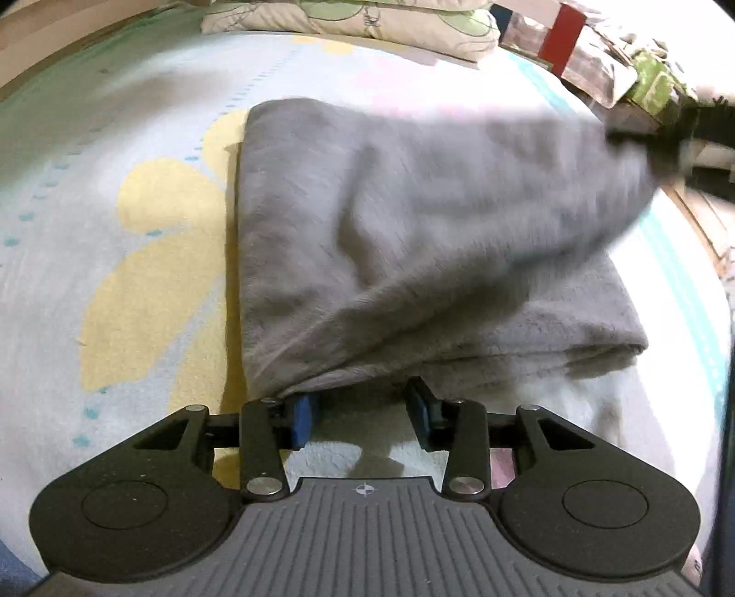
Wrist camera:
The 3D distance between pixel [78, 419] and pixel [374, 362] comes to 0.14 m.
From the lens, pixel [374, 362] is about 0.13 m away.
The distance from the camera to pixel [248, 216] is 0.17 m.
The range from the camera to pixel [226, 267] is 0.17 m.
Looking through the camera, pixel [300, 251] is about 0.16 m away.
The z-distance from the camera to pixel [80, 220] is 0.17 m.
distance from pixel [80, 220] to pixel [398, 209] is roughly 0.21 m
